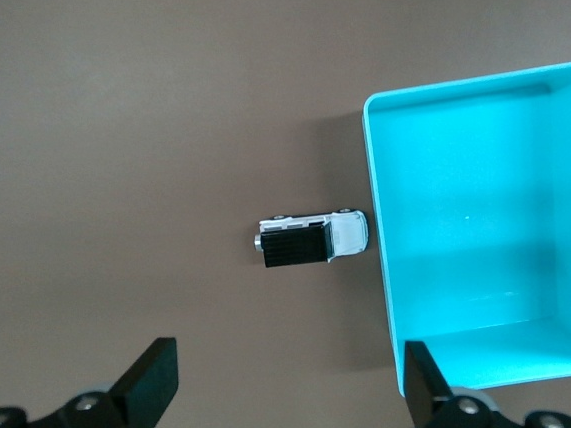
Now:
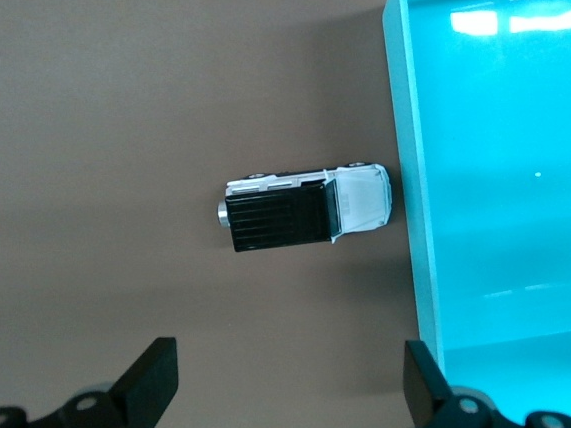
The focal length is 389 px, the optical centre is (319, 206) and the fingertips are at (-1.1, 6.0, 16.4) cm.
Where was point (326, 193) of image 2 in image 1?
[324, 230]
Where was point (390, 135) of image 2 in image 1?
[367, 191]
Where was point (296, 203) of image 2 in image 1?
[306, 237]
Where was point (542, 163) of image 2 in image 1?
[469, 210]
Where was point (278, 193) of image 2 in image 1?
[294, 230]
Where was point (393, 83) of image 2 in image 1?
[368, 159]
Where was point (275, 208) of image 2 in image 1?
[292, 240]
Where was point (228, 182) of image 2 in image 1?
[260, 221]
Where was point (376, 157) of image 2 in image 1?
[358, 206]
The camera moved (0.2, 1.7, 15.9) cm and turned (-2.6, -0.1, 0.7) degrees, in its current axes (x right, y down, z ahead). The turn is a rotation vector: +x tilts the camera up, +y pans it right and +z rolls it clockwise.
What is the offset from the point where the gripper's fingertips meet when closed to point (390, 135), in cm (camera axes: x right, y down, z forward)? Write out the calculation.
In image 1: (367, 191)
Lens distortion: small
Corrected for the turn = (367, 191) rotated by (2.6, 0.1, -0.7) degrees = (368, 173)
Shift in y = 173 - 135 = 38 px
Pixels from centre = 173 - 206 = -33 px
Depth = (focal length · move down - pixels from centre · move ahead) / shift = (389 · 1.7 - (-33) · 15.9) / 38 = (661.3 - (-524.7)) / 38 = 1186 / 38 = 31.2 cm
Right of the camera = (x - centre x) · depth / focal length = (390 - 319) · 31.2 / 389 = 5.7 cm
Down from the camera = (y - centre y) · depth / focal length = (135 - 206) · 31.2 / 389 = -5.7 cm
Offset = (right, down, depth) - fingertips = (5.7, -5.7, 31.2) - (-1.1, 6.0, 16.4) = (6.8, -11.7, 14.8) cm
Between the fingers? no
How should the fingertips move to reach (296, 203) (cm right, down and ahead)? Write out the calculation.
In image 1: (306, 237)
Lens distortion: small, but the point shifts too little to triangulate reliably
Depth by eye ≈ 27.5 cm
Right of the camera = (x - centre x) · depth / focal length = (296 - 319) · 27.5 / 389 = -1.6 cm
Down from the camera = (y - centre y) · depth / focal length = (203 - 206) · 27.5 / 389 = -0.2 cm
Offset = (right, down, depth) - fingertips = (-1.6, -0.2, 27.5) - (-1.1, 6.0, 16.4) = (-0.5, -6.2, 11.1) cm
Between the fingers? no
